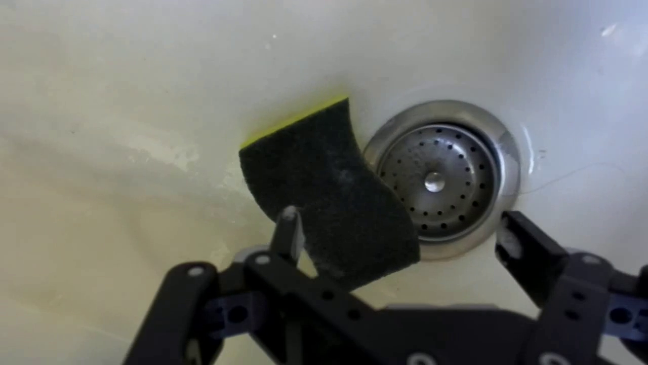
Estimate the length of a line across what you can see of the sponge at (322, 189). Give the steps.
True size ~ 11.2 cm
Endpoints: (287, 122), (370, 281)
Apparent size = sqrt((370 - 287)**2 + (281 - 122)**2) = 179 px
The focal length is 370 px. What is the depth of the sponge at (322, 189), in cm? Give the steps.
Distance from the camera = focal length * true size / apparent size = 370 * 11.2 / 179 = 23.2 cm
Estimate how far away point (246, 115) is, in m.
0.226
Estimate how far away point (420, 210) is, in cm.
26.8
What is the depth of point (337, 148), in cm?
21.3
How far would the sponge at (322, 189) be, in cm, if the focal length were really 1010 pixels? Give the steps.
Distance from the camera = focal length * true size / apparent size = 1010 * 11.2 / 179 = 63.2 cm
